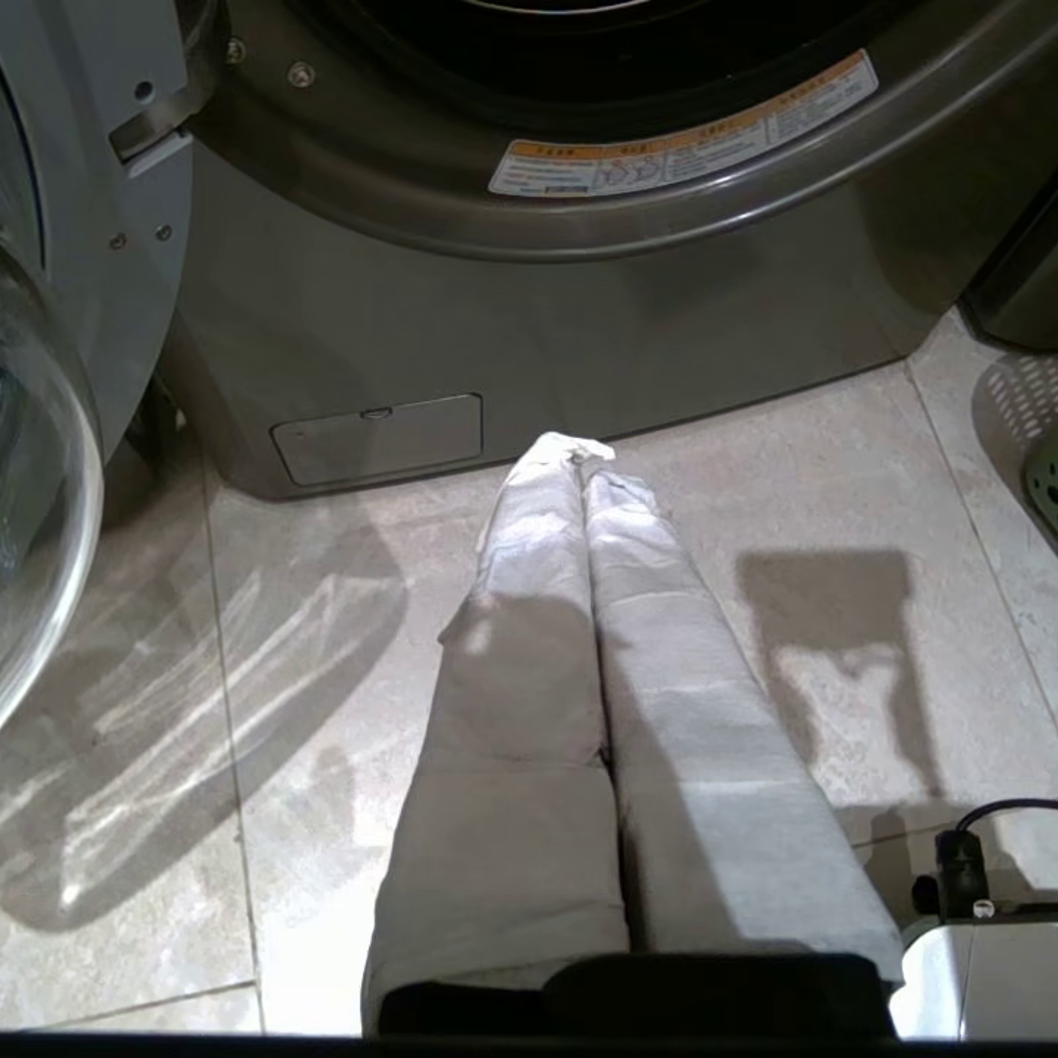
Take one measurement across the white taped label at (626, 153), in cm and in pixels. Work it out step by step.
True size ≈ 23.7 cm
Opposite edges: (490, 189), (875, 89)
Size in the image = √((875 - 490)² + (189 - 89)²) = 398 px
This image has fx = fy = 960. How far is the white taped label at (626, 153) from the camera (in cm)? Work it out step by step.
Distance = focal length × true size / size in the image = 960 × 23.7 / 398 = 57.2 cm
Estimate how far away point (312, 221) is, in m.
0.51
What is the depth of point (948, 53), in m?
0.55
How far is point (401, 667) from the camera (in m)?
0.78
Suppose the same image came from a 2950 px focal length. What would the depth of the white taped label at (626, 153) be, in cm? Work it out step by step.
Distance = focal length × true size / size in the image = 2950 × 23.7 / 398 = 175.7 cm
